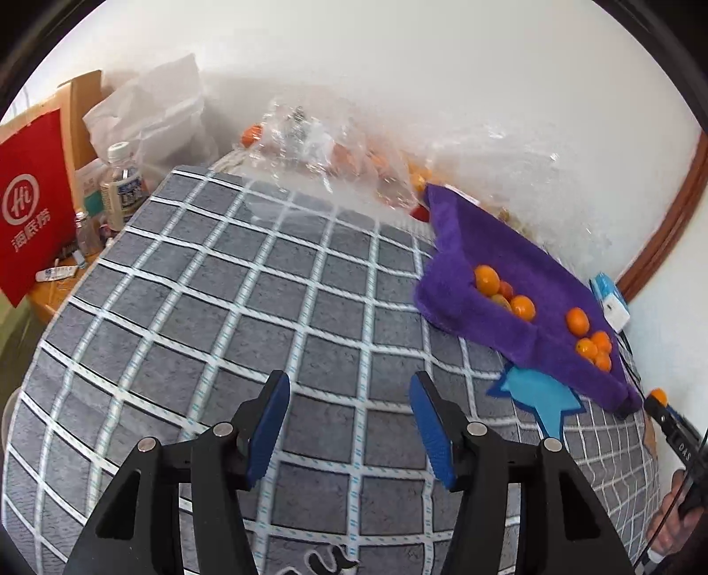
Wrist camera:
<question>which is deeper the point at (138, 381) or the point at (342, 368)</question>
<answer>point at (342, 368)</answer>
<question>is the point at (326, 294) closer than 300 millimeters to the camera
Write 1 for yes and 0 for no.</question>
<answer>1</answer>
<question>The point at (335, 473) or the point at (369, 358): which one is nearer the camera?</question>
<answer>point at (335, 473)</answer>
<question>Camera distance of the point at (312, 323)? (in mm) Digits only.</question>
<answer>171</answer>
